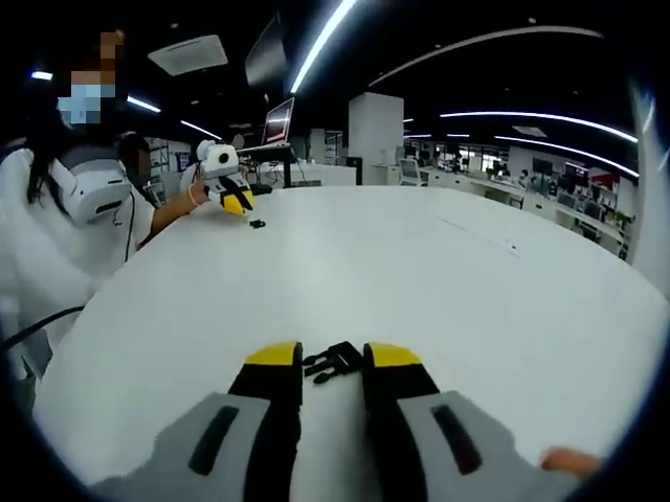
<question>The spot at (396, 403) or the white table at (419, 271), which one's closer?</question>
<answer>spot at (396, 403)</answer>
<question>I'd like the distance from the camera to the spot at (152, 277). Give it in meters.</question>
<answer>0.201</answer>
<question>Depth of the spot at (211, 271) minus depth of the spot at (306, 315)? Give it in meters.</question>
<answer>0.059</answer>
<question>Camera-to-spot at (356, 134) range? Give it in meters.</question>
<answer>4.930</answer>
